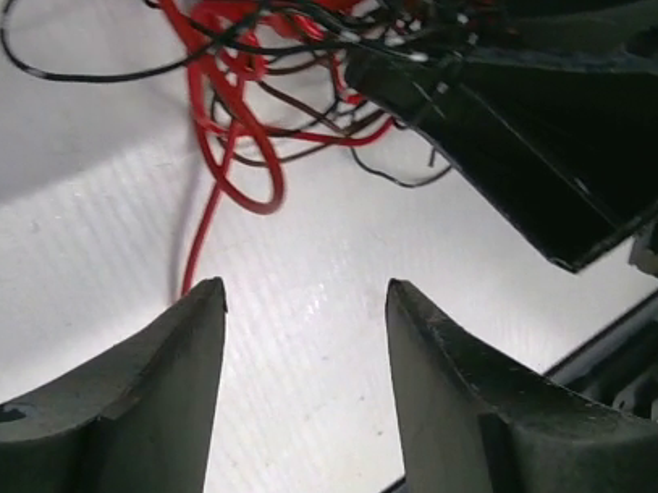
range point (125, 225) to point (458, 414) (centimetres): 13.2
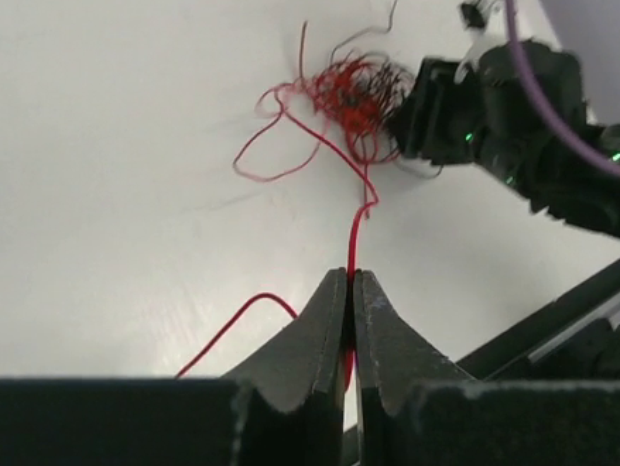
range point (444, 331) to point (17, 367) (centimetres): 39.4
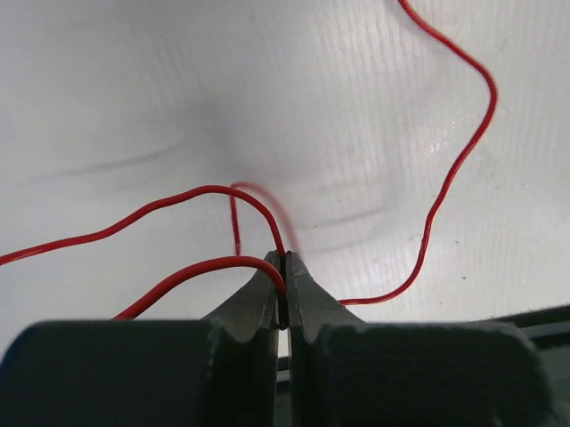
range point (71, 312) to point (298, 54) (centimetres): 21.3
